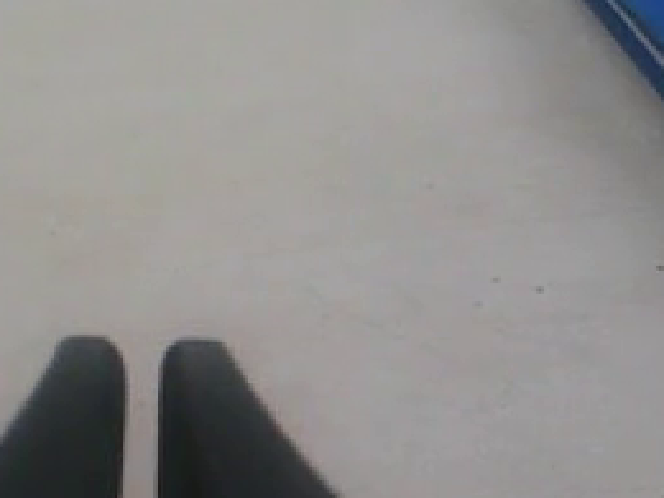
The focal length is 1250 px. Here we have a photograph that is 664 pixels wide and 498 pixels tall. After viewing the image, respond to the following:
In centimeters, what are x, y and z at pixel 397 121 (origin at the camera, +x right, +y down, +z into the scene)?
(2.1, -4.2, 41.8)

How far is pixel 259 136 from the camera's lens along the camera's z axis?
412 mm

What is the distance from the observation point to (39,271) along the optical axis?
36.0 centimetres

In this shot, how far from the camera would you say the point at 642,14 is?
0.441 meters

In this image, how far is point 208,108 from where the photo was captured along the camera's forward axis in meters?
0.423

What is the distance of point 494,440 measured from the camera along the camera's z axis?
319 millimetres

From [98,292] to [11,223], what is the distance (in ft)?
0.143

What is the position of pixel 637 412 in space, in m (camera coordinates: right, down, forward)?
(0.073, 0.039, 0.327)

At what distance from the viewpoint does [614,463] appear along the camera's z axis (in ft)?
1.035

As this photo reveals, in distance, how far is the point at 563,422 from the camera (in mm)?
324

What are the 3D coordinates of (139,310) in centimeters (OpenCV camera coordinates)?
(-5.4, 1.7, 34.9)

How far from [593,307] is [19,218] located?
0.551 feet

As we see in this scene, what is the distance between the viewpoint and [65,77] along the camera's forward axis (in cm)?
43.8

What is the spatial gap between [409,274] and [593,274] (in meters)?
0.050

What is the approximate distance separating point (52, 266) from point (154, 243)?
0.101 feet

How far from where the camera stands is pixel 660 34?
1.410 ft

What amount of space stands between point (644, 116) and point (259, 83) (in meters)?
0.126
